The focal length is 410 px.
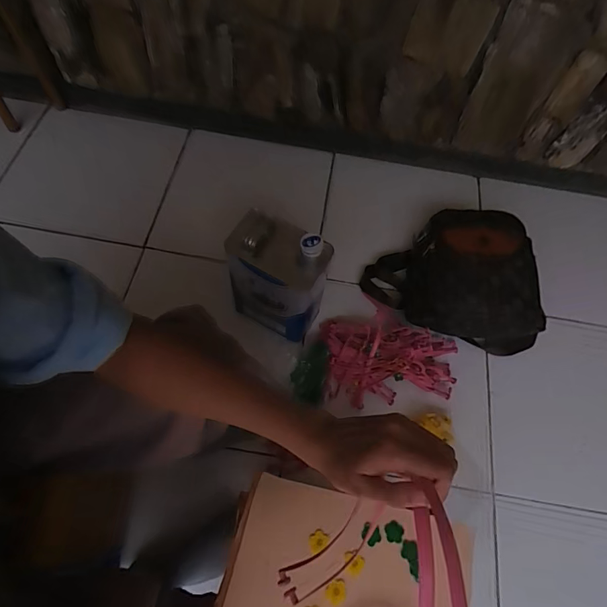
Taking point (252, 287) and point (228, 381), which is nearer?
point (228, 381)

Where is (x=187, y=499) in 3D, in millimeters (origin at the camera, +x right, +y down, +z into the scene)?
(-199, 336, 697)

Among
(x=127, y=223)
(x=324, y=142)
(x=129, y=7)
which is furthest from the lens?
(x=127, y=223)

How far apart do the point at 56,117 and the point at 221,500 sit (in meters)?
1.01

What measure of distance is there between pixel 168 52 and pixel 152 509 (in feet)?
3.09

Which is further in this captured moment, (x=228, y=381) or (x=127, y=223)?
(x=127, y=223)

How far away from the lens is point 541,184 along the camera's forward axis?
3.394 ft

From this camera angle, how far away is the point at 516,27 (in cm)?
78.0

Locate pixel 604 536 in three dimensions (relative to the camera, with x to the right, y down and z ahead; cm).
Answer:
(53.8, 41.7, 72.4)

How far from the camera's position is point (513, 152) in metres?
1.00

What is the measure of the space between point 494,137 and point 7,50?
1.14m

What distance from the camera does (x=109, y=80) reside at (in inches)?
38.66

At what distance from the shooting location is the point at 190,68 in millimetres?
935

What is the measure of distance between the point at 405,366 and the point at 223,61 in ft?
2.53

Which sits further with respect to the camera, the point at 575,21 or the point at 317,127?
the point at 317,127

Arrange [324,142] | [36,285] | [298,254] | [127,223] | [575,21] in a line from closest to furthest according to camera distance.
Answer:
1. [36,285]
2. [298,254]
3. [575,21]
4. [324,142]
5. [127,223]

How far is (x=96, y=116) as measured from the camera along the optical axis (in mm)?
1050

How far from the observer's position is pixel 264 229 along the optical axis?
0.69 m

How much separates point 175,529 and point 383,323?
52.1 centimetres

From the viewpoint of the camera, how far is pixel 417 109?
37.52 inches

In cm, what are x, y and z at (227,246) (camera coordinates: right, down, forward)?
(-12.6, -9.4, 67.3)

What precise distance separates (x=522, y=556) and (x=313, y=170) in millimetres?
967

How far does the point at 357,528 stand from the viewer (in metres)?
0.49
